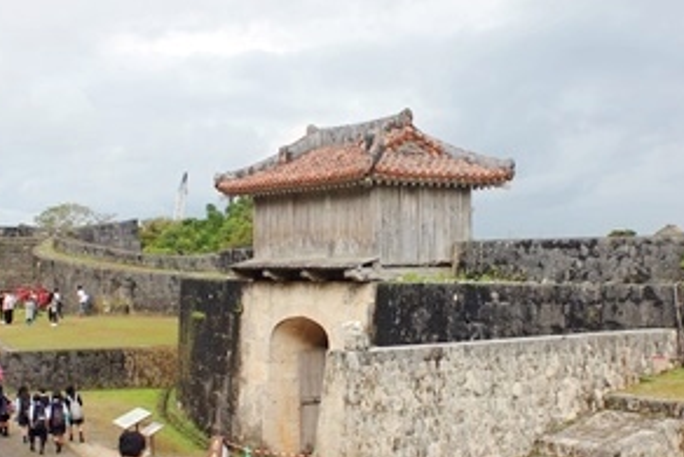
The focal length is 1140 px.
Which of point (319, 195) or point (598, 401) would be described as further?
point (319, 195)

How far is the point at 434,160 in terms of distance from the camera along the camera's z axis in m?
23.3

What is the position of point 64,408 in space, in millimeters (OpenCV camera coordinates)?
(-5478, 3560, 22345)

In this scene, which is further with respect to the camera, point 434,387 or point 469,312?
point 469,312

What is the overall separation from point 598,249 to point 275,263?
607cm

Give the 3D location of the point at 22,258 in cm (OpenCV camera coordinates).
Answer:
(-1506, 144, 5362)

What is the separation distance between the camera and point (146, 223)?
63.5 m

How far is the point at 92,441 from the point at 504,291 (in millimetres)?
9892

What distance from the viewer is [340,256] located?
22654 millimetres

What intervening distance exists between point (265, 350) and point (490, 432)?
775cm

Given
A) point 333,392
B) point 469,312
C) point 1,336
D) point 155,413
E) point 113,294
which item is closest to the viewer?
point 333,392

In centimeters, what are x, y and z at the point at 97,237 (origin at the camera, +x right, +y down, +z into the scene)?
(-1282, 50, 5968)

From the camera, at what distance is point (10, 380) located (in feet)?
97.3

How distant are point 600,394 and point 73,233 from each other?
4732 centimetres

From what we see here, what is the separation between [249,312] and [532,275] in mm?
5710

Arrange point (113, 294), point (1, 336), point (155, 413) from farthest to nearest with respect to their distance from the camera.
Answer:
point (113, 294) > point (1, 336) > point (155, 413)

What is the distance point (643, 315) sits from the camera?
17.9m

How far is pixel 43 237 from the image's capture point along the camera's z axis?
57.3 m

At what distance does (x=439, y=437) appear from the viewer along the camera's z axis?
15.0 meters

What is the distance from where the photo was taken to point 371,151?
73.3 ft

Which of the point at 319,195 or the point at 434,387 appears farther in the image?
the point at 319,195

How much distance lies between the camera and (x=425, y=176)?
73.9ft

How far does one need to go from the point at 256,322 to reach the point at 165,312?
19501 millimetres
